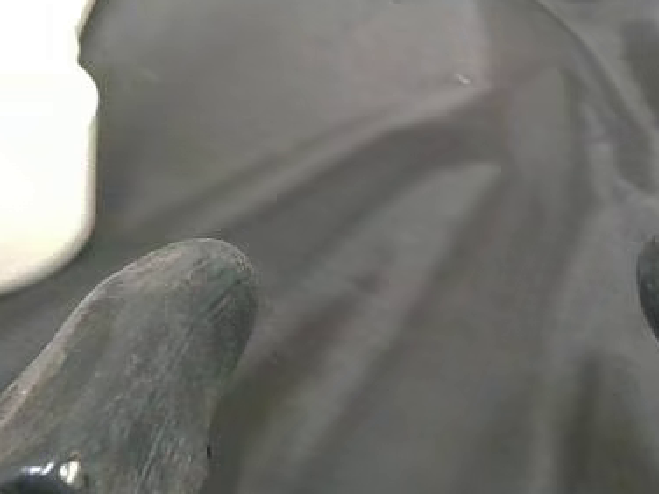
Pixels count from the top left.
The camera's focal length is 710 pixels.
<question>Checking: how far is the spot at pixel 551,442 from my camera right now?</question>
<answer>about 13.5 centimeters</answer>
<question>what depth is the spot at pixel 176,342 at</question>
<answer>about 7.7 centimeters</answer>
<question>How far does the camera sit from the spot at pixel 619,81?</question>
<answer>about 24.5 centimeters</answer>
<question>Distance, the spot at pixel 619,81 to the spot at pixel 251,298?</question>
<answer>about 20.0 centimeters</answer>
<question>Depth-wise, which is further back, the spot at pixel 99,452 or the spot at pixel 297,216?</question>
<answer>the spot at pixel 297,216</answer>
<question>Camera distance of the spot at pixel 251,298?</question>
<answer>about 9.7 centimeters</answer>
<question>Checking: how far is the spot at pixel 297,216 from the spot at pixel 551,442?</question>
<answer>about 7.7 centimeters</answer>
